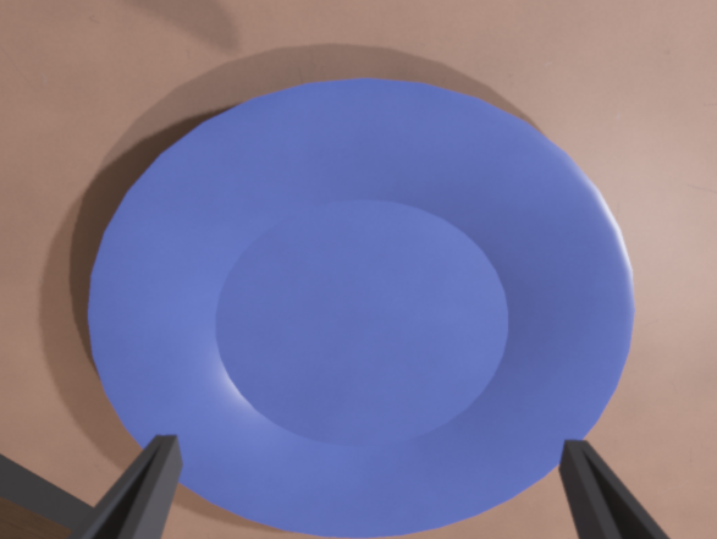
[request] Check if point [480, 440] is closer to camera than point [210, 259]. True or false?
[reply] False.
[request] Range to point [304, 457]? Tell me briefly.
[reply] The depth is 24.5 centimeters.
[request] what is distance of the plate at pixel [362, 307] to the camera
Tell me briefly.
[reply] Approximately 21.7 centimeters.
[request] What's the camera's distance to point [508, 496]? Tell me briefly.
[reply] It's 24.7 centimeters away.
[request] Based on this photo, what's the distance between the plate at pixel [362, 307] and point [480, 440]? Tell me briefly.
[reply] That's roughly 7.3 centimeters.
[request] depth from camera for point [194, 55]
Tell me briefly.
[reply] The depth is 18.1 centimeters.
